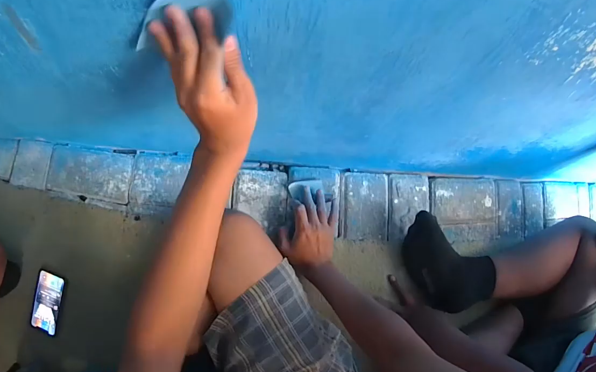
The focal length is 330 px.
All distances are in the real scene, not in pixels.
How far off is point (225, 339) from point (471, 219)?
0.60m

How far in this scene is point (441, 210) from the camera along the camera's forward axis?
2.310ft

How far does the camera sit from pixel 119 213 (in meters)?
0.60

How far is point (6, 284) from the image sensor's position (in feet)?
1.61

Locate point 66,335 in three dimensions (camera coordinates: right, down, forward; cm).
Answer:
(-44.5, 33.3, 50.5)

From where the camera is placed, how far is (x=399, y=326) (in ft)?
1.44

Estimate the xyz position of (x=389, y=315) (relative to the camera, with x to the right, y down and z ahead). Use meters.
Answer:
(0.144, 0.195, 0.460)

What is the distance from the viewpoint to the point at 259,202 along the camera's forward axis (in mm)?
647

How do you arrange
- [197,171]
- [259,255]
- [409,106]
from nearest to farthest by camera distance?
1. [197,171]
2. [409,106]
3. [259,255]

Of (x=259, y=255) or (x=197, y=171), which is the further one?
(x=259, y=255)

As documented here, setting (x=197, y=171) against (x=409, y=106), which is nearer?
(x=197, y=171)

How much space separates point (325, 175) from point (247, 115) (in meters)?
0.37

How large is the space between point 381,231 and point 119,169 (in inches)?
22.00

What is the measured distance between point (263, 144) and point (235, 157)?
289 millimetres

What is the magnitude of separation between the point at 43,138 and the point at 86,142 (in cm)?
11.1

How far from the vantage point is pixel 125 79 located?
355 millimetres

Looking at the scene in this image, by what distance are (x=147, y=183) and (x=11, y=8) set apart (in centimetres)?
45.4

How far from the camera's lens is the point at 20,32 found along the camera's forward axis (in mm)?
242

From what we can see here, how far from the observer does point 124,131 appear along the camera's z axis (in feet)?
1.75

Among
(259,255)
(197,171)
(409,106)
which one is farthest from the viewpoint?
(259,255)

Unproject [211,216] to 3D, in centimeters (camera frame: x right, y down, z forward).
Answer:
(-8.7, 3.1, 32.5)

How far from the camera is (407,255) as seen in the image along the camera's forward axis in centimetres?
64.8
